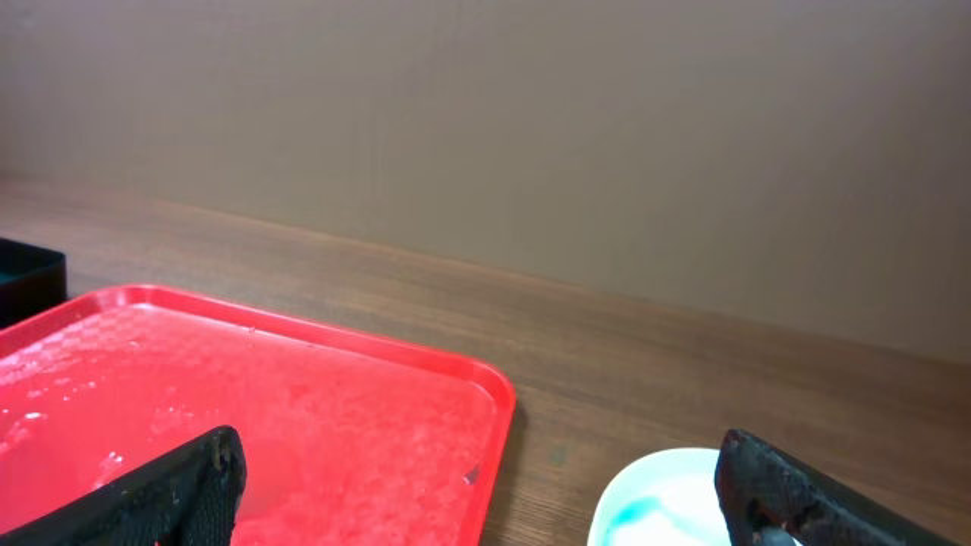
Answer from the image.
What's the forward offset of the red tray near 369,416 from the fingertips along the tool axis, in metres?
0.217 metres more.
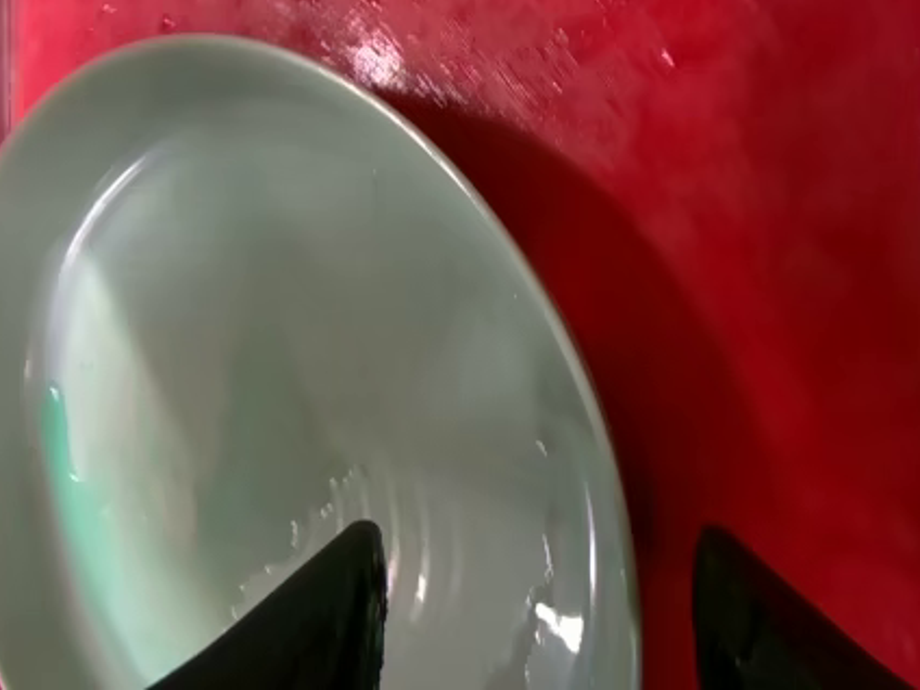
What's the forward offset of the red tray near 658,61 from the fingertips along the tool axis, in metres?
0.043 metres more.
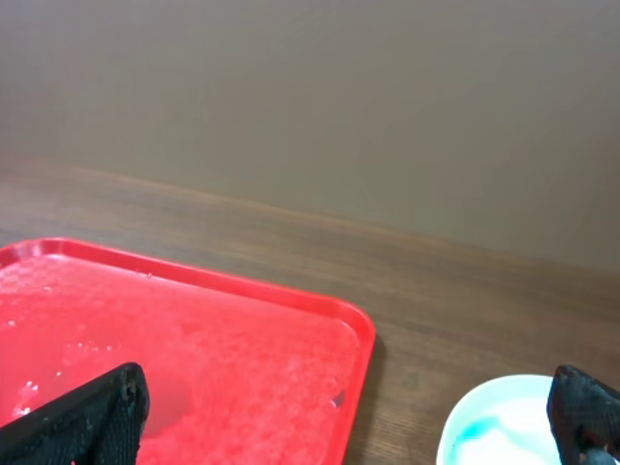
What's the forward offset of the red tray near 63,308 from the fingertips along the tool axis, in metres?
0.249 metres more.
